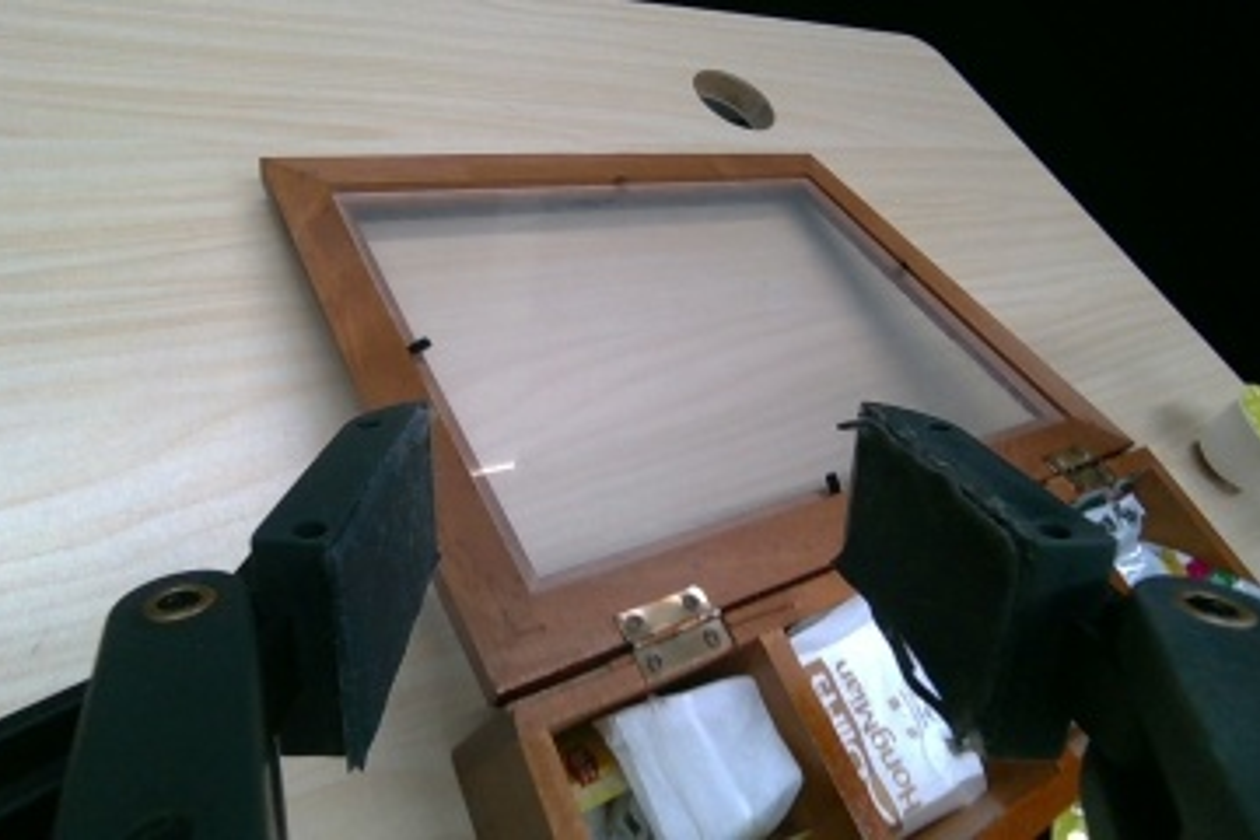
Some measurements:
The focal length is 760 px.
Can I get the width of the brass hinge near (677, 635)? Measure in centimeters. 1.5 centimeters.
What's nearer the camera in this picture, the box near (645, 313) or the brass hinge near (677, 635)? The brass hinge.
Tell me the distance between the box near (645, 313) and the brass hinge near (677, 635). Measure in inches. 6.1 inches.
